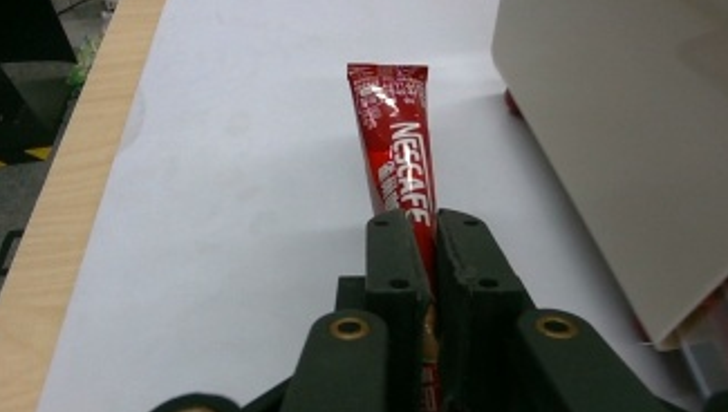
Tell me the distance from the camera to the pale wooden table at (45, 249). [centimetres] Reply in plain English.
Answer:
Looks like 21.8 centimeters.
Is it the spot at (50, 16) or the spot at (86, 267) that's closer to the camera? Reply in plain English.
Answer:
That would be the spot at (86, 267).
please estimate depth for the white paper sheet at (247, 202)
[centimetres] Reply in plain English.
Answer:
Estimated at 20.6 centimeters.
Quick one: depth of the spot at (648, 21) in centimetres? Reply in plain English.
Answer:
Somewhere near 12.4 centimeters.
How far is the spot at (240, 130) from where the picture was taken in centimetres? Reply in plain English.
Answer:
Estimated at 23.7 centimeters.
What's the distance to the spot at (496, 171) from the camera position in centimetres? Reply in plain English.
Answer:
21.3 centimeters or so.
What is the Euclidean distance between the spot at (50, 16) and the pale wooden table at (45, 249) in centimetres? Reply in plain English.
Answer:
Just about 113.3 centimeters.
